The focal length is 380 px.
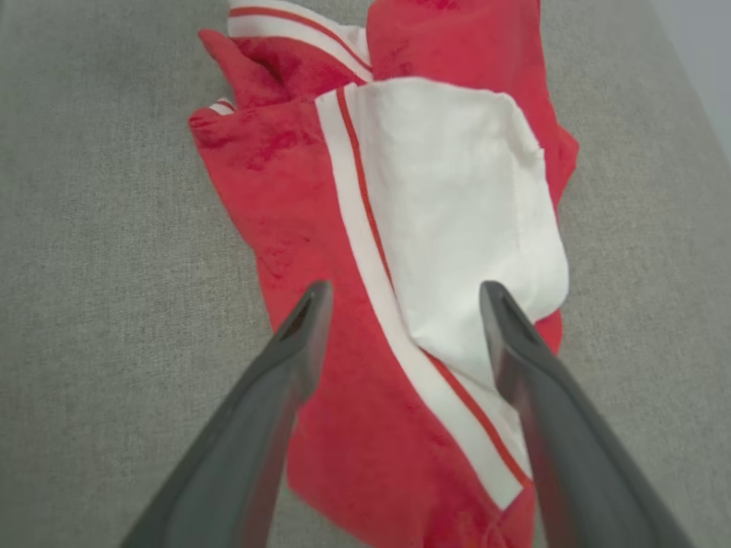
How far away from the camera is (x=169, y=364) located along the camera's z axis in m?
0.162

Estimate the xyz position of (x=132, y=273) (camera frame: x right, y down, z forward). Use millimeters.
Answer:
(-102, 0, 171)

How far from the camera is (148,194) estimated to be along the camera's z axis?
7.13 inches

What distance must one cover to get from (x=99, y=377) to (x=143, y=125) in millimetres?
120

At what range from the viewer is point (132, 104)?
0.194m

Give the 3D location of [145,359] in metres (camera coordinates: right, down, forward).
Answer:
(-0.091, 0.036, 0.162)

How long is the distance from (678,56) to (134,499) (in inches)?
18.95

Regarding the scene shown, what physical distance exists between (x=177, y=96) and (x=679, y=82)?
1.225 feet

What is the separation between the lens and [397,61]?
0.530 feet

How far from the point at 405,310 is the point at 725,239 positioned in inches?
10.00

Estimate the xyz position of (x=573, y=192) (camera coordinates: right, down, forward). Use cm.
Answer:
(12.2, -4.8, 20.6)

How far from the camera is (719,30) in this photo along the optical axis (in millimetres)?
357

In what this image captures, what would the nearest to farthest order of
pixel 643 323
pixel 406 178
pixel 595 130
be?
pixel 406 178
pixel 643 323
pixel 595 130

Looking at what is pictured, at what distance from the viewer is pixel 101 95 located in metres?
0.196

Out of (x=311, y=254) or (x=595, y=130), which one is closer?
(x=311, y=254)

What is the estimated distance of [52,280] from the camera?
0.171 meters

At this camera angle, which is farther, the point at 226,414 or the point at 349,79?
the point at 349,79

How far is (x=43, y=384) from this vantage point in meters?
0.159

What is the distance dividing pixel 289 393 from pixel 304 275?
0.273 ft

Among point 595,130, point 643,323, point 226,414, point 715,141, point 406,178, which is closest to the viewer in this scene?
point 226,414

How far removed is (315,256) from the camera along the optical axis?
15.7cm

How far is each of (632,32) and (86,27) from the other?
385 millimetres

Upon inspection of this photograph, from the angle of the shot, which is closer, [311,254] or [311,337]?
[311,337]
